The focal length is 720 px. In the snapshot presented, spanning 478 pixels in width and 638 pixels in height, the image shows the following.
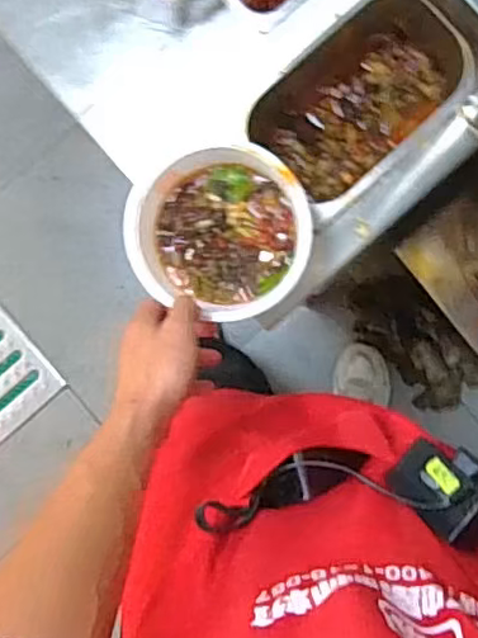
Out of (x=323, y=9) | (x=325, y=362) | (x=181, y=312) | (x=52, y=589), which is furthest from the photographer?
(x=325, y=362)

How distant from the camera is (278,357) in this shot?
1466mm

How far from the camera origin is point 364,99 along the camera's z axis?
0.787 metres

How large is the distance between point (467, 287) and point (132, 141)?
0.583m

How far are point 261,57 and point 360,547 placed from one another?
492mm

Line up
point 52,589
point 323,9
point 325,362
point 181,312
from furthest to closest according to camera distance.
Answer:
point 325,362 → point 323,9 → point 181,312 → point 52,589

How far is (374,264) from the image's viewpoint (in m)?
1.399

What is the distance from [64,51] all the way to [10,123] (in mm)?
828

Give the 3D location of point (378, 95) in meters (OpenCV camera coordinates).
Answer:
(0.160, -0.255, 0.785)

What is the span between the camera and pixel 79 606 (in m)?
0.446

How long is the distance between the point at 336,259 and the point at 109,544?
35.5cm

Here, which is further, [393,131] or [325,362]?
[325,362]

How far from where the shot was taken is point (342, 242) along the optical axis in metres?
0.714

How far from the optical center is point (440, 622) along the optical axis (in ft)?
1.232

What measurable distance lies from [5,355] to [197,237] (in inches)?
38.92

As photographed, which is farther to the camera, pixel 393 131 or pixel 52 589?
pixel 393 131

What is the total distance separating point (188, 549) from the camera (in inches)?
22.23

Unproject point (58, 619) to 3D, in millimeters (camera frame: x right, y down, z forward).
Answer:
(-98, 167, 436)

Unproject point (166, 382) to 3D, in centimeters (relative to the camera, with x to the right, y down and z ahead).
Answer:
(-5.2, 4.6, 56.3)

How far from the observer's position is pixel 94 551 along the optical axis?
47.6 cm

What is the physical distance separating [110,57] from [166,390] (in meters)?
0.385

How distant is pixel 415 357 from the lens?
1410mm
